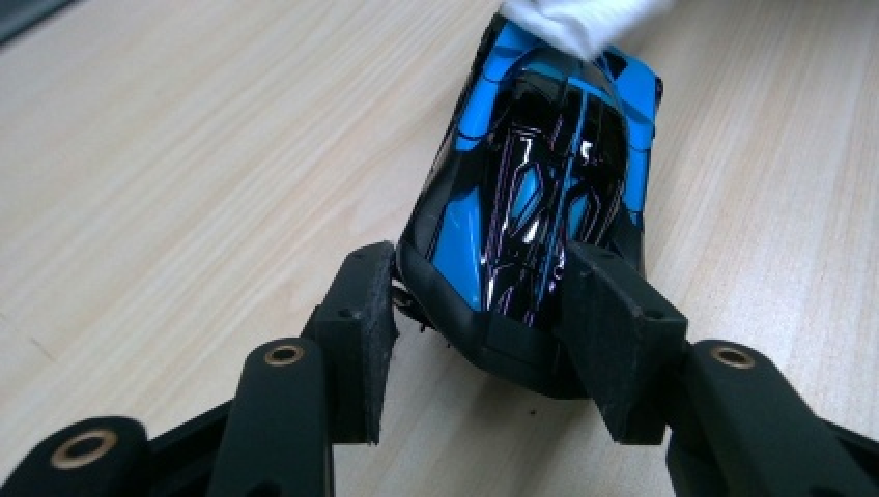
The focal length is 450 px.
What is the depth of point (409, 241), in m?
0.100
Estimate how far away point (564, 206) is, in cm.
10.1
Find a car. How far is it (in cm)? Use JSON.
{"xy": [535, 185], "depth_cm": 10.2}
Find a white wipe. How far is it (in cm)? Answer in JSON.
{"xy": [577, 25], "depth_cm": 12.4}
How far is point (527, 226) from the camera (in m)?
0.099
